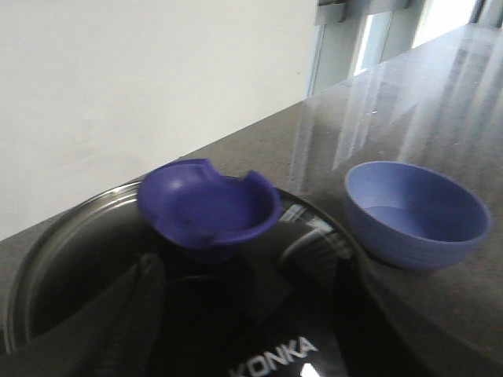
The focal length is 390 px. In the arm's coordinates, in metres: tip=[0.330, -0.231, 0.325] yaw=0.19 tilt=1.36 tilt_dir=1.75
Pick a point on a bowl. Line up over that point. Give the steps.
Bowl: pixel (414, 217)
Where the gripper would land: (242, 369)
Error right in the image ~ 0.211 m
Error up in the image ~ 0.282 m
Image right, in the arm's axes = (cos(yaw), sin(yaw)) = (cos(0.19), sin(0.19)) = (0.982, 0.189)
Image up, in the arm's axes = (-sin(yaw), cos(yaw)) = (-0.189, 0.982)
Move = error right * image right + error up * image up = 0.211 * (0.982, 0.189) + 0.282 * (-0.189, 0.982) = (0.154, 0.317) m
Target = tip + move = (0.330, -0.231) + (0.154, 0.317) = (0.484, 0.086) m
Length of the move = sqrt(0.154**2 + 0.317**2) = 0.352 m
Already lined up (within 0.02 m)? 0.352 >= 0.02, so no
